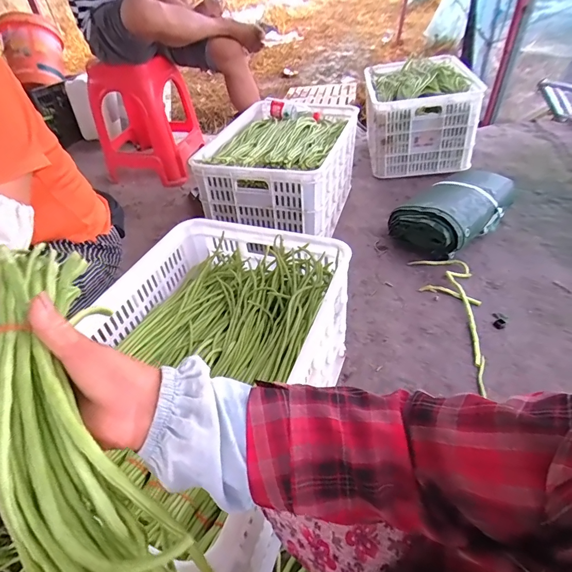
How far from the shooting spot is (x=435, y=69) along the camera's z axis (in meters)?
1.596

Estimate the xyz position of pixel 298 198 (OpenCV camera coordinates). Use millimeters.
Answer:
(36, -250, 1062)

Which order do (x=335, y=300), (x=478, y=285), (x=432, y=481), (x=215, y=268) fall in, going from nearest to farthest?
(x=432, y=481) → (x=335, y=300) → (x=215, y=268) → (x=478, y=285)

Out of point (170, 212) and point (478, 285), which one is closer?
point (478, 285)

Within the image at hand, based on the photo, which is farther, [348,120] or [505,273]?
[348,120]

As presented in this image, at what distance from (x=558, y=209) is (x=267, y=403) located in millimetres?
1521

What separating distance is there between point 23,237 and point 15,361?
40.6 centimetres

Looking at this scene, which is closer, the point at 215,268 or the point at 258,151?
the point at 215,268

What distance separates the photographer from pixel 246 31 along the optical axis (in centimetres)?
132.9

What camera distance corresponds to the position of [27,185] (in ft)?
2.004

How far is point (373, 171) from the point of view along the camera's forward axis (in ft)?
5.377

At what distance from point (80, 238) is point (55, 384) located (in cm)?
61.7

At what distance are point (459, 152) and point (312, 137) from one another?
2.165 ft

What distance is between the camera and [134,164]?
63.13 inches

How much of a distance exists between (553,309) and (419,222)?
1.418 feet

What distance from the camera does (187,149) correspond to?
1.692 metres

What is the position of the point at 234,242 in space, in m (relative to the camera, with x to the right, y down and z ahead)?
(-0.121, -0.102, 0.873)

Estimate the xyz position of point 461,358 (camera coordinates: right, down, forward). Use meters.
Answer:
(0.427, 0.177, 0.906)

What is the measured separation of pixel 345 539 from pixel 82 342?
27.8cm

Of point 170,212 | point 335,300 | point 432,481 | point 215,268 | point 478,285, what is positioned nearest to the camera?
point 432,481

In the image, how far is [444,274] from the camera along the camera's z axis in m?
1.136

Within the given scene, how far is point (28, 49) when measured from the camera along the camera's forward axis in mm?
1788

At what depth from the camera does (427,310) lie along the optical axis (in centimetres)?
103.4
